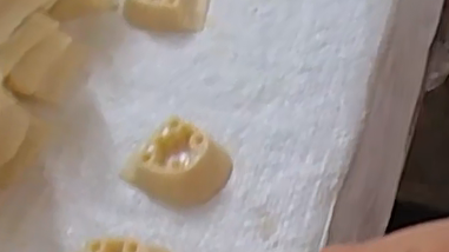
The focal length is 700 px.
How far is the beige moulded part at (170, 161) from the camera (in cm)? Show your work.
Opposite edges: (145, 141), (219, 191)
Actual size ≈ 4.1 cm
Size in pixels = sqrt((219 - 145)^2 + (191 - 141)^2) = 89 px
Distance = focal length * actual size / size in pixels = 700 * 4.1 / 89 = 32.2 cm
